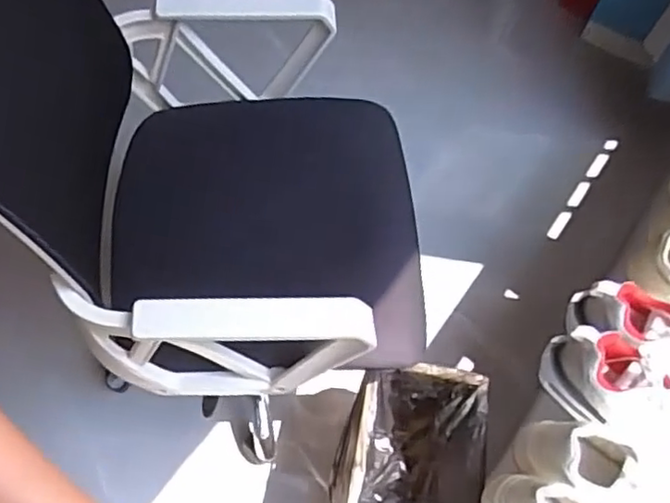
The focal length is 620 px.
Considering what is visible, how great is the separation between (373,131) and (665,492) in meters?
0.651

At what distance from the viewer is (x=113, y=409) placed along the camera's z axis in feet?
3.839

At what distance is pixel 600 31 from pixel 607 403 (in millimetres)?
1155

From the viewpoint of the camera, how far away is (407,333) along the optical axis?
0.862m

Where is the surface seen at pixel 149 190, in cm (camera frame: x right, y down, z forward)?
(-32.2, -10.6, 105.3)

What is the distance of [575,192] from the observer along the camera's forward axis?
157.0cm

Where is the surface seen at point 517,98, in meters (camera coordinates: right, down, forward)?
(0.479, -0.406, 1.754)

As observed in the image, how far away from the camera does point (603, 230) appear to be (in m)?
1.494

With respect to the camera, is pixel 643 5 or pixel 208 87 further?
pixel 643 5

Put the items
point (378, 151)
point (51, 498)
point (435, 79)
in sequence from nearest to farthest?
1. point (51, 498)
2. point (378, 151)
3. point (435, 79)

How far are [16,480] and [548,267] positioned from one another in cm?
128.7

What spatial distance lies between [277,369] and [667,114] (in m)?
1.207

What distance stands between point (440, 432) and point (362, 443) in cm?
13.8

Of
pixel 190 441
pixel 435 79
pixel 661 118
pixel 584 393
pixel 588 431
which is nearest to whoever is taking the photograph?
pixel 588 431

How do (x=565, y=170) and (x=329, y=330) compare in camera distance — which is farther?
(x=565, y=170)

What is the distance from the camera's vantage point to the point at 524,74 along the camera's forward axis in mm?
1788

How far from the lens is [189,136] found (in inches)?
41.94

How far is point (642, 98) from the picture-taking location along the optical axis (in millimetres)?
1609

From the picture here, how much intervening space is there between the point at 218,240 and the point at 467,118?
3.080ft

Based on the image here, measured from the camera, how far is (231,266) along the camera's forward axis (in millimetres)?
1052

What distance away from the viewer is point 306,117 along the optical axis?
106.8 cm

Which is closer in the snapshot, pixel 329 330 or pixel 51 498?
pixel 51 498

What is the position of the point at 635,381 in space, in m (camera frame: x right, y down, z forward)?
(0.384, 0.169, 0.857)
